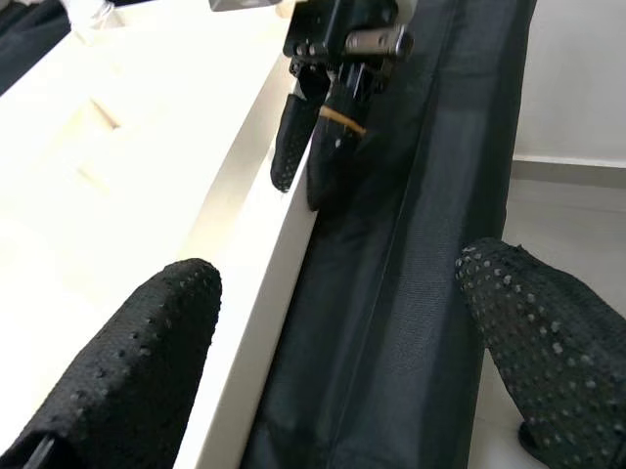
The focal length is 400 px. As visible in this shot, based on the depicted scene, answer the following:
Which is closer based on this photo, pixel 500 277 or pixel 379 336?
pixel 500 277

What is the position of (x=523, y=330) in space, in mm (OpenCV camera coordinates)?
(39, 18, 74)

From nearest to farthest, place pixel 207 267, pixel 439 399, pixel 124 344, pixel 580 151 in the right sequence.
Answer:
1. pixel 124 344
2. pixel 207 267
3. pixel 439 399
4. pixel 580 151

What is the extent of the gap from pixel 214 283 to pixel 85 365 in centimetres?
3.4

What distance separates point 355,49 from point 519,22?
158mm

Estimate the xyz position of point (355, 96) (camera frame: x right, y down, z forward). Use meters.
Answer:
(0.020, -0.072, 0.208)

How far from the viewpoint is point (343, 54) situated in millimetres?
207

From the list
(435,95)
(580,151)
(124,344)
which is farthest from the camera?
(580,151)

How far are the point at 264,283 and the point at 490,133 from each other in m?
0.157

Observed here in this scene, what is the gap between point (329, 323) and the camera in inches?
8.08

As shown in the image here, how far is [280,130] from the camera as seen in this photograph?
0.798 ft

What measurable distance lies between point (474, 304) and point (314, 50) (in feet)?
0.562

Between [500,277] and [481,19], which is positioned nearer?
[500,277]

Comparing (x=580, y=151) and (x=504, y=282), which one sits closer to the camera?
(x=504, y=282)

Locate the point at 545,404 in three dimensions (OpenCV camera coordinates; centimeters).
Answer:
(4.0, 3.0, 6.9)

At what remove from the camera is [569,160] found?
3.040 feet

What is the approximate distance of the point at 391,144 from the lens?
0.252 metres

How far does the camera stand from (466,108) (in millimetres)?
246

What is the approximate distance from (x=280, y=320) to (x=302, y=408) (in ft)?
0.141

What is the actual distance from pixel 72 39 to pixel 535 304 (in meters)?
0.437

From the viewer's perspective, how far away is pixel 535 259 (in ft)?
0.273

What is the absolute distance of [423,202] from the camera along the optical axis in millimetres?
225

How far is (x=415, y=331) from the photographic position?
18.8 cm
